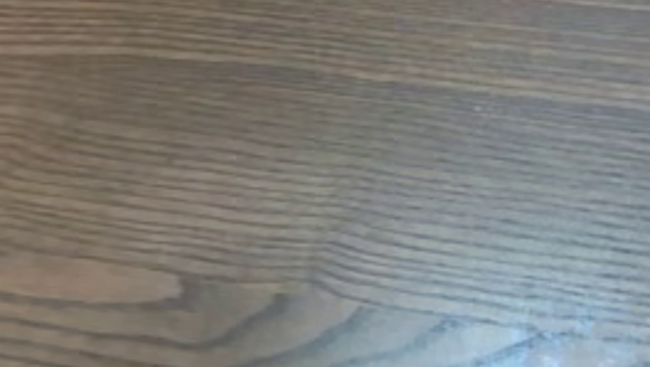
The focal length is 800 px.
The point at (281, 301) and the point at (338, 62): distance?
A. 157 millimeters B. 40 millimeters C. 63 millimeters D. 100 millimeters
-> D
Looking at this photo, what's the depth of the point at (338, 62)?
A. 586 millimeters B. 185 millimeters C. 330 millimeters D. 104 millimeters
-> C
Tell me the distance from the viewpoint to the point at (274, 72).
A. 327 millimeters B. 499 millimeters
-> A
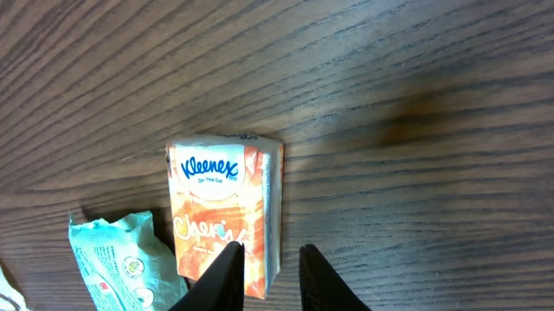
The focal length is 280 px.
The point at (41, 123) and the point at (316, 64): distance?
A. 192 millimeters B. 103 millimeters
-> A
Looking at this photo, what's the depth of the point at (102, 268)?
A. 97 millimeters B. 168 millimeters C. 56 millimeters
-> B
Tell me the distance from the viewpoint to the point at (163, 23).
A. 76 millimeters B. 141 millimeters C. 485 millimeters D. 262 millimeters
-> B
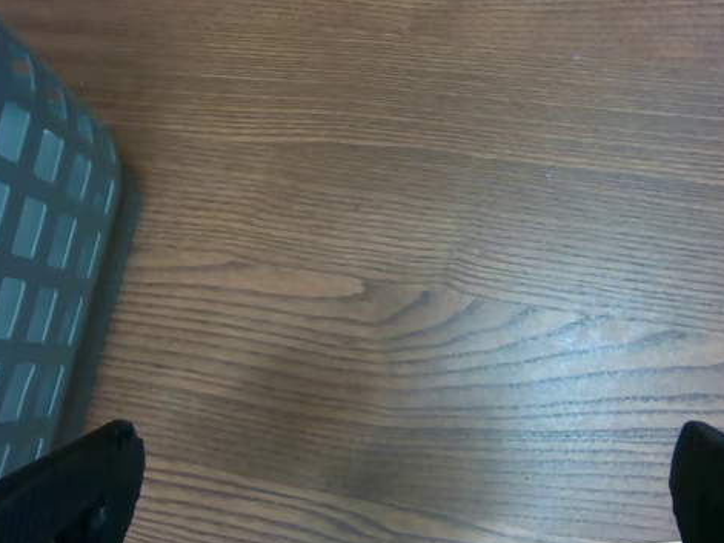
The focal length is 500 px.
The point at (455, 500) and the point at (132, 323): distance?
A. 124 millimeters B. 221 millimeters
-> B
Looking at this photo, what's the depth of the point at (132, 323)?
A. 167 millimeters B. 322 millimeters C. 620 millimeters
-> B
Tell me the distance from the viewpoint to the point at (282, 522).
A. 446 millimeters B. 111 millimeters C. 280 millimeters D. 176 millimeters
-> C
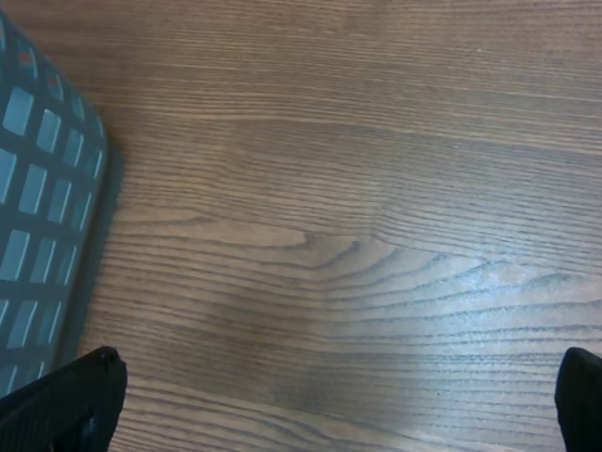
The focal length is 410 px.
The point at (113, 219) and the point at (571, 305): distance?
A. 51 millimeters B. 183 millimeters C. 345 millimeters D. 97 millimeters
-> C
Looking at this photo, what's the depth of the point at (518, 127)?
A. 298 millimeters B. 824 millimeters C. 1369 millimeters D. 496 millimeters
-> A
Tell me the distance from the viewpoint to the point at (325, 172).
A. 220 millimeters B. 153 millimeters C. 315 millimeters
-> C
